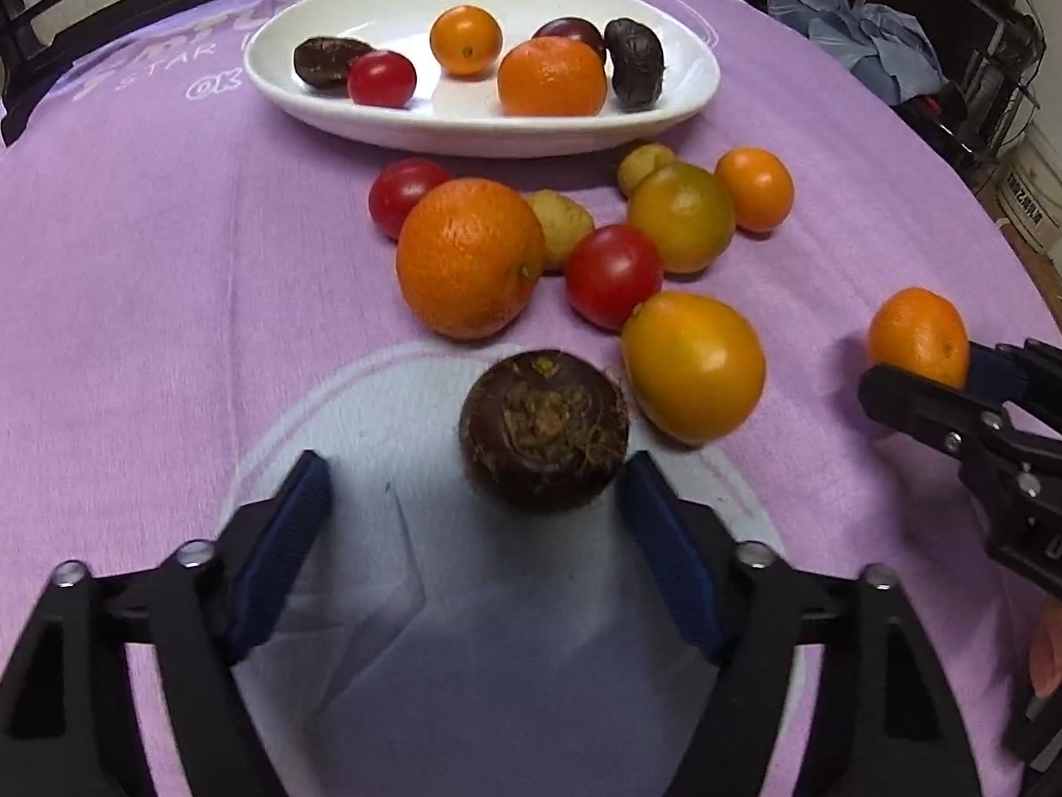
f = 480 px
Any idea how wide the dark brown fruit at (543, 420) is in m? Tell me briefly. Around 0.041m across.
How wide should I open the fingers to get around the big orange at (470, 248) in m? Tell me briefly. About 0.038m.
Which would the camera see as farther away: the white plate at (388, 10) or the big orange at (470, 248)? Tell me briefly. the white plate
Report the depth value at the dark brown fruit at (543, 420). Report lengths in m. Tell me briefly. Somewhere near 0.106m.
Let me know the depth of the cloth at (125, 312). Report lengths in m. Answer in a sentence. Its depth is about 0.144m.
